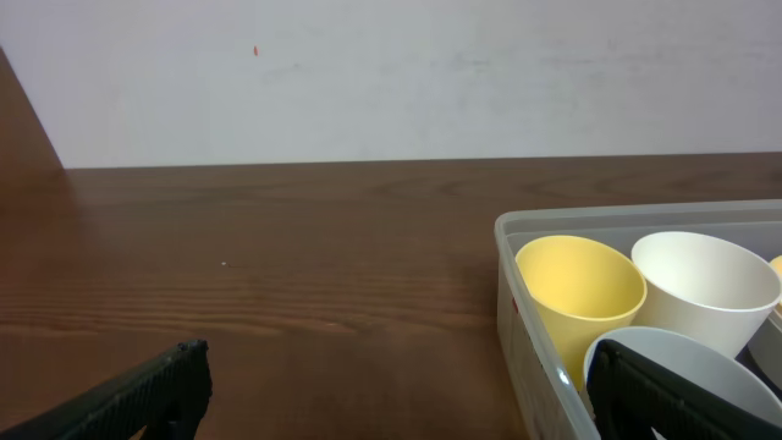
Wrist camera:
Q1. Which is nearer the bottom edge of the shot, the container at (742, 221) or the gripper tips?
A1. The gripper tips.

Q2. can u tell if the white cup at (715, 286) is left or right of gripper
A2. Right.

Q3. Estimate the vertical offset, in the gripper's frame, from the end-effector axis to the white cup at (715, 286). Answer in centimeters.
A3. 7.5 cm down.

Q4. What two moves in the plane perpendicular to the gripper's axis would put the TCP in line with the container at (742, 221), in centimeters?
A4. 25.0 cm right, 5.3 cm down.

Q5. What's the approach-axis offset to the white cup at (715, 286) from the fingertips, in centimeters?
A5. Roughly 13.5 cm.

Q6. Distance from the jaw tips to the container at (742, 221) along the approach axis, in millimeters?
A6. Roughly 183 mm.

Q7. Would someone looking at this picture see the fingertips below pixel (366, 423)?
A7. No.

